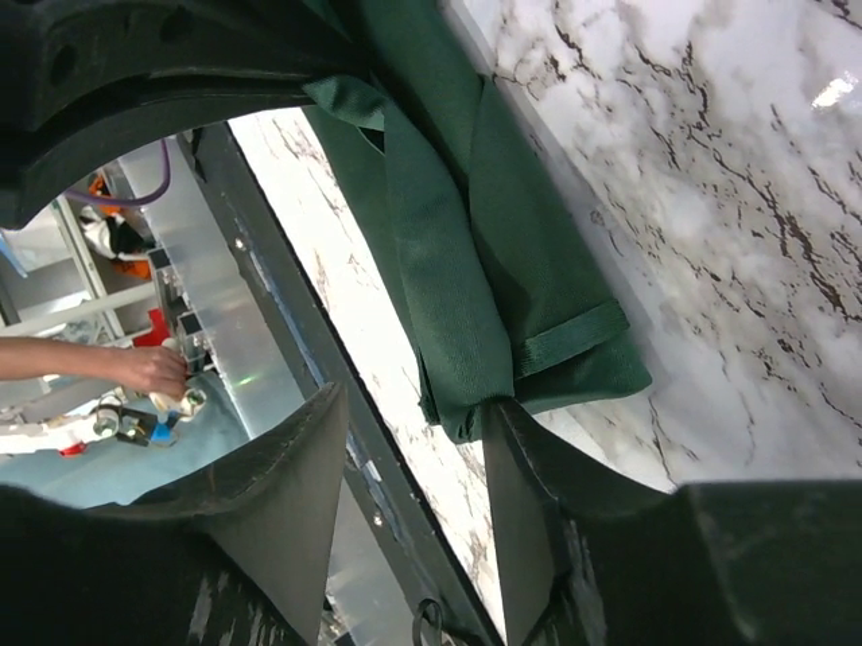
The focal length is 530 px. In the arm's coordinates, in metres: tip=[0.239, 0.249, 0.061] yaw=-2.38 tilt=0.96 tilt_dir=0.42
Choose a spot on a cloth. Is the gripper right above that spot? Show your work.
Cloth: pixel (507, 308)
Going straight down, the gripper lands at: (532, 335)
Error right in the picture ≈ 0.009 m, ignoring height (the point only appears left of the landing spot because of the viewpoint)
Error up in the picture ≈ 0.023 m
Picture right, in the arm's axes = (cos(yaw), sin(yaw)) = (cos(-2.38), sin(-2.38)) = (-0.724, -0.690)
Picture up, in the arm's axes = (-sin(yaw), cos(yaw)) = (0.690, -0.724)
Move = error right × picture right + error up × picture up = 0.009 × (-0.724, -0.690) + 0.023 × (0.690, -0.724) = (0.009, -0.023) m
Goal = tip + move = (0.239, 0.249) + (0.009, -0.023) = (0.248, 0.226) m
Length of the move = √(0.009² + (-0.023)²) = 0.025 m
Lined up (within 0.02 m)? 0.025 ≥ 0.02, so no
